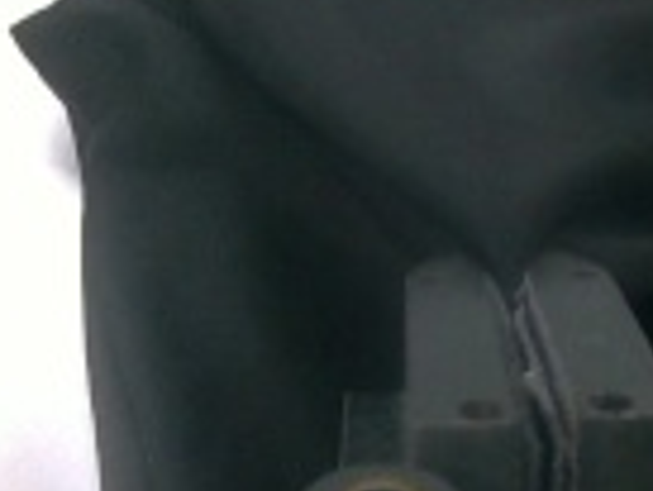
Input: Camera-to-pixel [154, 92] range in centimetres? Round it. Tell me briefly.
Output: Pixel [154, 92] is at a depth of 20 cm.
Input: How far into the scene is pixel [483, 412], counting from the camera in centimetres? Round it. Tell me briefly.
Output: The camera depth at pixel [483, 412] is 8 cm.
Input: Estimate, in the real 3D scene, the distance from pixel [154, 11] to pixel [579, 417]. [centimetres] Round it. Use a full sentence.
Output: The real-world distance between pixel [154, 11] and pixel [579, 417] is approximately 16 cm.
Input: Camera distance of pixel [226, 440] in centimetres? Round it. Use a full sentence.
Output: From where the picture was taken, pixel [226, 440] is about 16 cm away.
